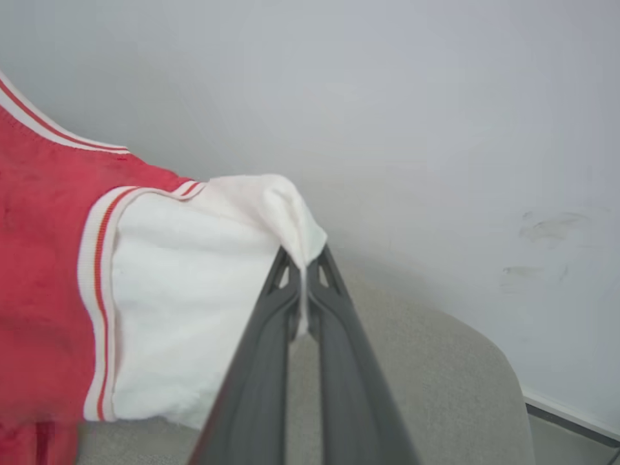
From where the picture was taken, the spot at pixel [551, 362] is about 0.64 m away.
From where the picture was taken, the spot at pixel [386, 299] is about 0.42 m away.
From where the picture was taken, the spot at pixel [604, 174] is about 0.39 m away.
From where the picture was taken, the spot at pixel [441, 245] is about 0.52 m away.
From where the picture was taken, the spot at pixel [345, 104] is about 0.42 m away.
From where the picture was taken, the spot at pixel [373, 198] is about 0.50 m away.
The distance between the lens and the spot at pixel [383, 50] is 0.37 m.
